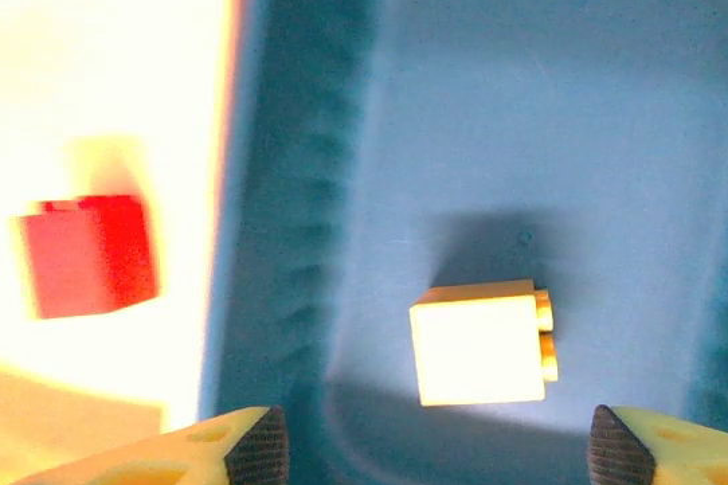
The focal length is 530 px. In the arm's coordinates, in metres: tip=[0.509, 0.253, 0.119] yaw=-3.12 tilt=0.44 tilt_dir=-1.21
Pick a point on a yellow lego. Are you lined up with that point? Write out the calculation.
Yellow lego: at (484, 345)
Going straight down, the gripper lands at: (473, 339)
Error right in the image ≈ 0.003 m
Error up in the image ≈ -0.001 m
Image right, in the arm's axes = (cos(yaw), sin(yaw)) = (cos(-3.12), sin(-3.12)) = (-1.000, -0.022)
Image up, in the arm's axes = (-sin(yaw), cos(yaw)) = (0.022, -1.000)
Move = error right × image right + error up × image up = 0.003 × (-1.000, -0.022) + (-0.001) × (0.022, -1.000) = (-0.003, 0.001) m
Target = tip + move = (0.509, 0.253) + (-0.003, 0.001) = (0.506, 0.254) m
Distance to move = √((-0.003)² + 0.001²) = 0.003 m
Lined up (within 0.02 m)? 0.003 < 0.02, so yes
